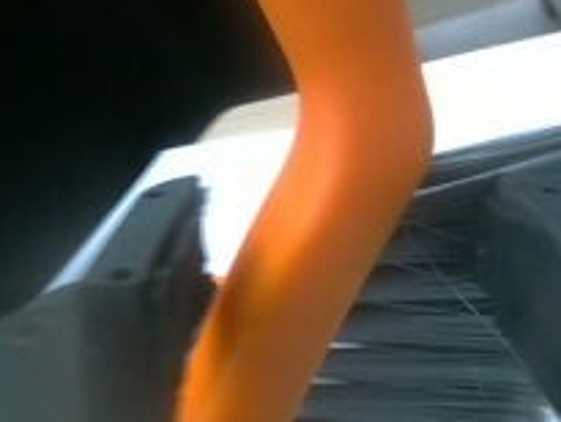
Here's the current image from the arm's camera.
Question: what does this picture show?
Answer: a blurry close-up from a gripper camera, with a smooth, bent orange object between dark gripper fingers and a bright white surface and some grey streaky material behind it.

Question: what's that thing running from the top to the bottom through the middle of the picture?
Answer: it's a smooth orange object with a bend in it, though it's too close up to tell exactly what it is.

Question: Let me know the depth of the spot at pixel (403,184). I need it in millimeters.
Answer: 89 millimetres

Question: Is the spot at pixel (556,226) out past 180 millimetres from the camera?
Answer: no

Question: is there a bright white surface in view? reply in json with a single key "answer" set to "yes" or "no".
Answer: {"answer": "yes"}

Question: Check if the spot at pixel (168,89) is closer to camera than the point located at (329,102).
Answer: no

